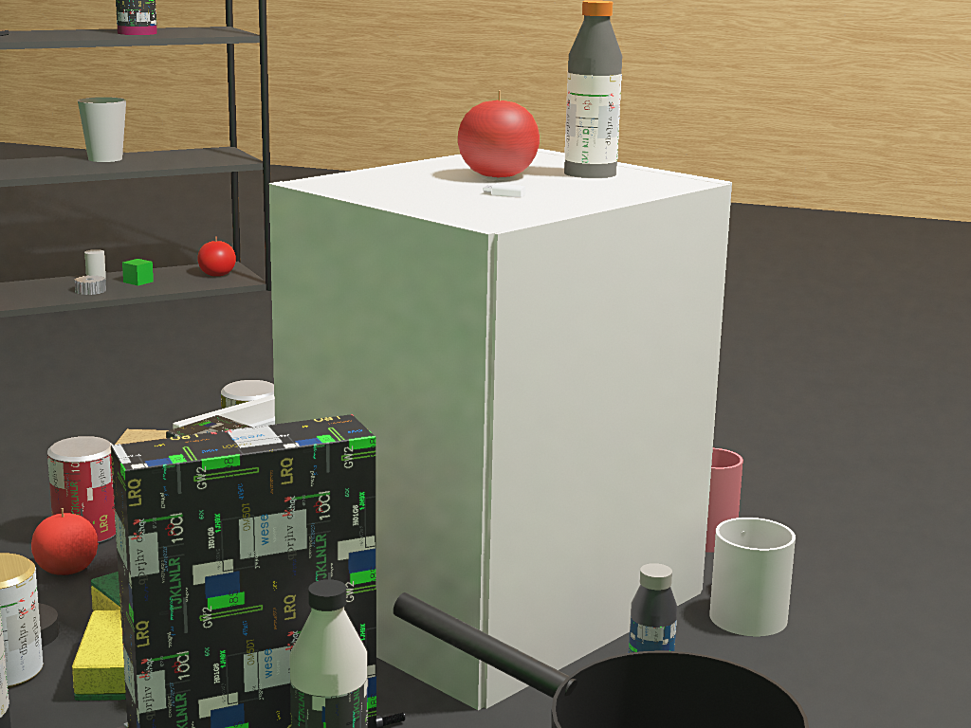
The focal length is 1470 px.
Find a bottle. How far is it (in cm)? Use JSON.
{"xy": [653, 611], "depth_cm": 137.7}
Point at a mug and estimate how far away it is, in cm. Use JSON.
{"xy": [752, 576], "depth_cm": 149.6}
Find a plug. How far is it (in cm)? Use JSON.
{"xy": [505, 190], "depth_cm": 138.1}
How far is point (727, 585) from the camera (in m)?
1.51
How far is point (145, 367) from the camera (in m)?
2.32
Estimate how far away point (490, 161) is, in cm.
144.1
